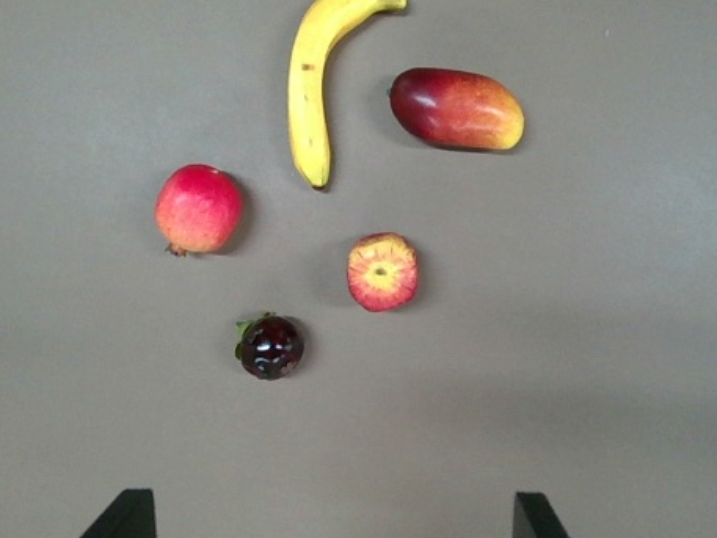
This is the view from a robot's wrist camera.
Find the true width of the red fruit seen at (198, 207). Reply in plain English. About 0.073 meters, judging by the image.
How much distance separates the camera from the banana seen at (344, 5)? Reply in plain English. 0.535 meters or so.
